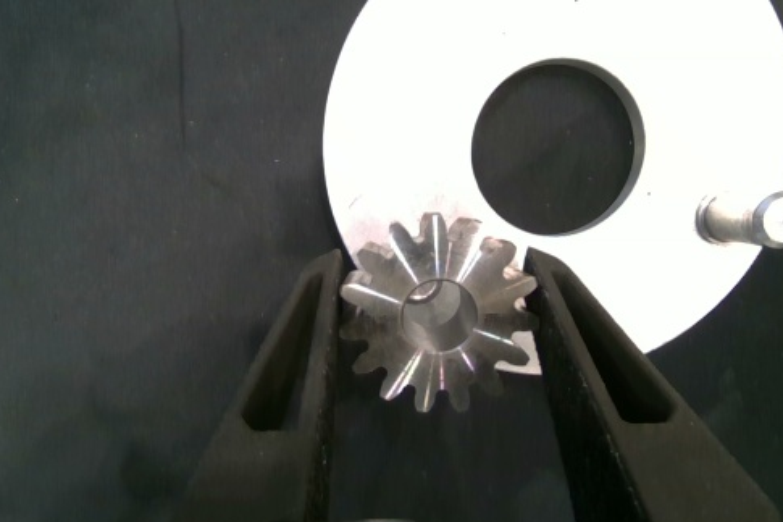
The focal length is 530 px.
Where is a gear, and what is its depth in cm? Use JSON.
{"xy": [436, 290], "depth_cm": 10.8}
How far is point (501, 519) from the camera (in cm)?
17.9
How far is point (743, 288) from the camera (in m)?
0.163
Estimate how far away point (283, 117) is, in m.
0.157
